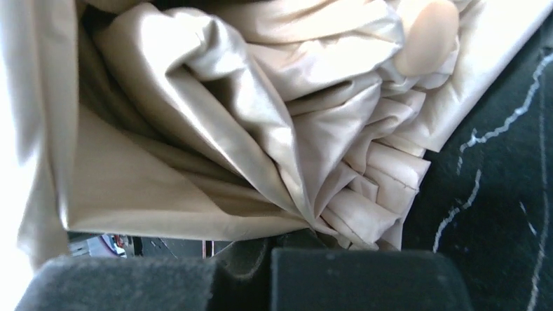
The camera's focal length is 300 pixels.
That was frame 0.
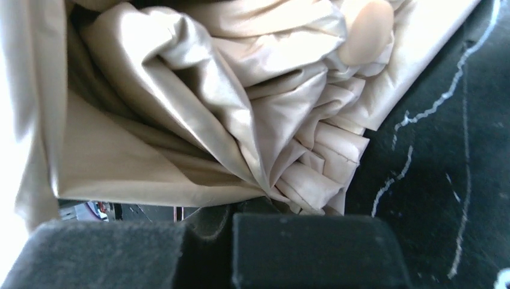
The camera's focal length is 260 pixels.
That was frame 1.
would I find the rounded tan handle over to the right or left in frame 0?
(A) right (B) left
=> A
